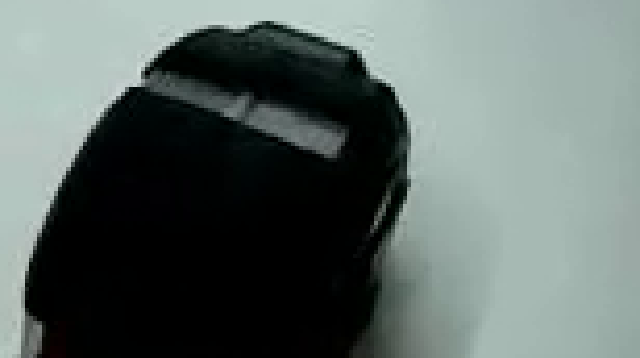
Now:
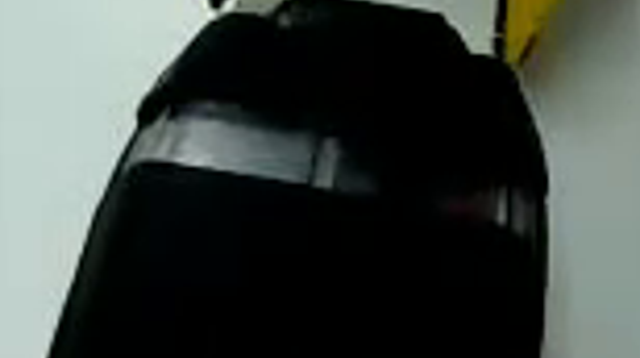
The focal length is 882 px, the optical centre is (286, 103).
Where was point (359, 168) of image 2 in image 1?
[271, 100]
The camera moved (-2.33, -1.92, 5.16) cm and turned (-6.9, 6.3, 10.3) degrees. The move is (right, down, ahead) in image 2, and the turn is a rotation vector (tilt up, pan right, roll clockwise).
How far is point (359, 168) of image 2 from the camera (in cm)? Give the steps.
In image 1: (271, 100)
Lens distortion: small
Corrected for the turn = (271, 100) rotated by (6.9, -6.3, -10.3) degrees = (163, 5)
Shift in x = 163 - 359 = -196 px
Pixels from centre = 163 - 286 = -123 px
Depth = (focal length * move right - pixels from centre * move ahead) / shift = (882 * (-2.33) - (-123) * 5.16) / (-196) = (-2055.06 - (-634.68)) / (-196) = -1420.38 / (-196) = 7.2 cm
